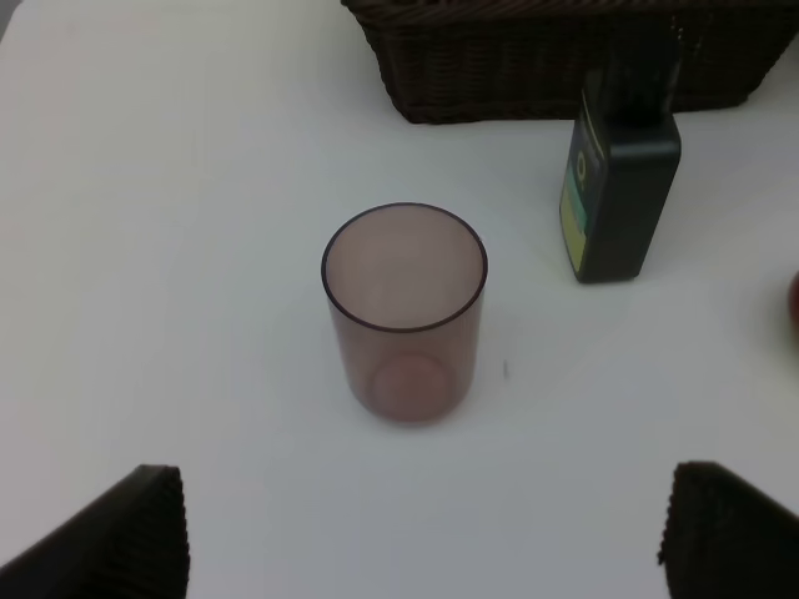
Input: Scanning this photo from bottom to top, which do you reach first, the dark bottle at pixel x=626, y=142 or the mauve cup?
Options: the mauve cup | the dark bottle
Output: the mauve cup
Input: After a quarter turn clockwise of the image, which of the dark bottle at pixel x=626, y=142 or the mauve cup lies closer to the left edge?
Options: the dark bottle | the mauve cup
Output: the mauve cup
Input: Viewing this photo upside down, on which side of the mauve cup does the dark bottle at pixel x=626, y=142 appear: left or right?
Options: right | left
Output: left
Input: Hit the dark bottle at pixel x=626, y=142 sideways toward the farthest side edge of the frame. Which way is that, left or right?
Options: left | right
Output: left
